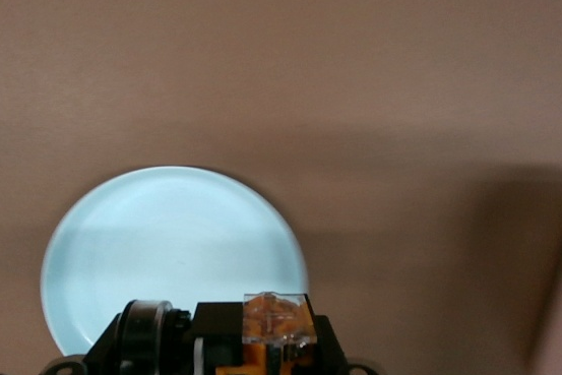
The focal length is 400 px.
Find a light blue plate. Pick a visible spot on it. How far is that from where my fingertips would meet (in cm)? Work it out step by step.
Where the fingertips would meet: at (221, 344), depth ≈ 16.4 cm
Light blue plate: at (183, 236), depth ≈ 28.8 cm
Ahead = object depth - fingertip depth = 28.8 - 16.4 = 12.4 cm
Right of the fingertips ≈ -3.5 cm
Down from the fingertips ≈ -3.2 cm
Straight-line distance = √(ahead² + right² + down²) = √(12.4² + (-3.5)² + (-3.2)²) = 13.3 cm
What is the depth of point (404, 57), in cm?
28.1
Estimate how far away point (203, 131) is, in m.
0.28
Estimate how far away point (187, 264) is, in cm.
29.2
